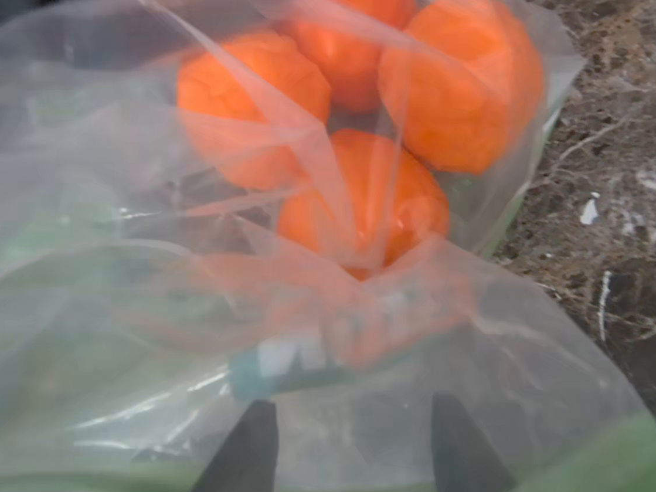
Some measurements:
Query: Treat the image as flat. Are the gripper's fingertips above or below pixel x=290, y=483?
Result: above
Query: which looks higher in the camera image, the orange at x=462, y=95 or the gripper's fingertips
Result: the orange at x=462, y=95
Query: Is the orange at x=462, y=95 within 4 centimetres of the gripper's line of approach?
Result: no
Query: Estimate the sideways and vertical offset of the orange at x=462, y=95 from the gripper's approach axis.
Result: 4.2 centimetres to the right, 5.1 centimetres up
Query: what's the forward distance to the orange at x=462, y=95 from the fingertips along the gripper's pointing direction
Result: roughly 9.3 centimetres
